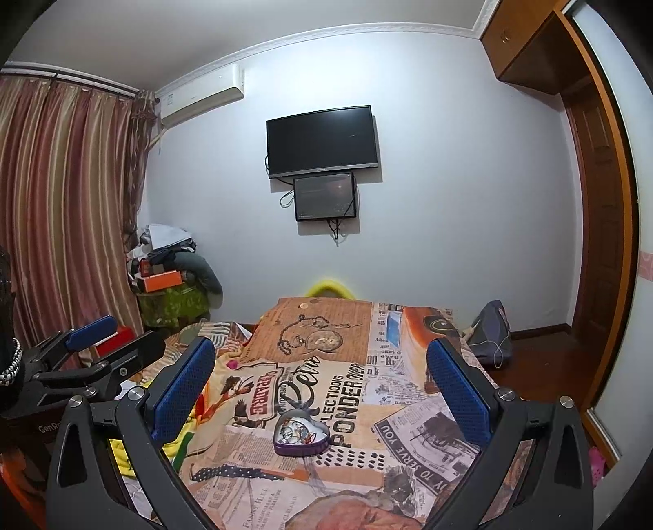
Prompt: Need to know the nearer one: point <479, 339> or point <272, 228>.
Response: point <479, 339>

Prompt: Looking at this photo, what's the depth of point <335, 171>? Report lengths in metres. No need to be exact. Number only.
Response: 1.5

Prompt: What is the depth value of point <363, 388>? Report lengths in metres. No need to be exact. Number only.
Response: 0.5

Prompt: Order point <215, 325> and point <260, 304> by distance to the camera: which is closest?
Response: point <215, 325>

Prompt: What's the distance from my viewpoint to point <525, 350>? Report lengths in metres. No need to be exact. Number only.
Response: 1.3

Prompt: Estimate the real-world distance between point <363, 388> and point <272, 228>. Report lengths in metres. No need to be exact. Number only.
Response: 1.4

